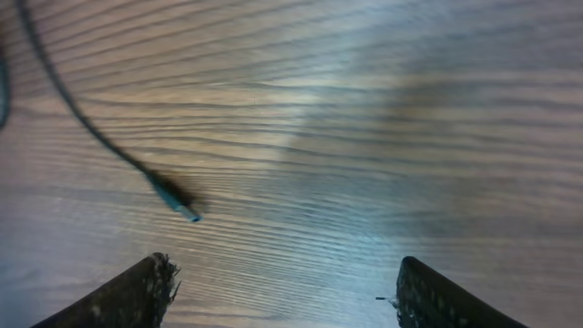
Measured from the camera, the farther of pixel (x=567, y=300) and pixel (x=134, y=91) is pixel (x=134, y=91).
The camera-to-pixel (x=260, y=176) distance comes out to 184 millimeters.
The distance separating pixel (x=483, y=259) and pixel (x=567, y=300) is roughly 44 millimeters.
